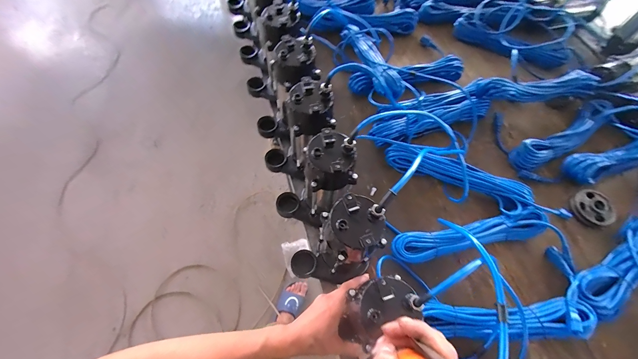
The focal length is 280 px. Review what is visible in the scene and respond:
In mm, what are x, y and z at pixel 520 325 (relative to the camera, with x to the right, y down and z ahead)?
(388, 282, 537)

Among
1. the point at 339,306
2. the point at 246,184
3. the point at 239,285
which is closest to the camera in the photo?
the point at 339,306

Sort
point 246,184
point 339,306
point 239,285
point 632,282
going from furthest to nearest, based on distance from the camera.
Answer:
point 246,184
point 239,285
point 632,282
point 339,306

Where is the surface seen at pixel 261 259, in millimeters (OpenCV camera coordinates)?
(-294, 407, 1429)

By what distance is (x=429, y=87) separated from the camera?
0.86 m

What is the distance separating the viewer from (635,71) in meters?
0.77

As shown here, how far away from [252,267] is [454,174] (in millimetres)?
1111

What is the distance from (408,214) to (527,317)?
0.31 metres

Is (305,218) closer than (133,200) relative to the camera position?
Yes

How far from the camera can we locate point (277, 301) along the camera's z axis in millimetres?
1309

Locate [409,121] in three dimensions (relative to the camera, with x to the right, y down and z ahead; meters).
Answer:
(0.233, -0.149, 0.718)

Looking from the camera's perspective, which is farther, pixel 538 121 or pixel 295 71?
pixel 538 121

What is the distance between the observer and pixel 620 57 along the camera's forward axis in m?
0.82

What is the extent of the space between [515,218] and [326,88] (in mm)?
507

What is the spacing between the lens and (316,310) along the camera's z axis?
464mm

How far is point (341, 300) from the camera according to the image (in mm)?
450

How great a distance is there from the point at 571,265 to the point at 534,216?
12.1 cm

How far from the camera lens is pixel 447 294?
24.35 inches

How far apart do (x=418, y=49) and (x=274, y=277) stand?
116.4 cm

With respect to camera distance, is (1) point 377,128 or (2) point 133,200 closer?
(1) point 377,128

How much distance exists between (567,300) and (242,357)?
0.61 metres

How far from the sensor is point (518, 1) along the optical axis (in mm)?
931

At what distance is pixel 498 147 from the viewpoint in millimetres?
782
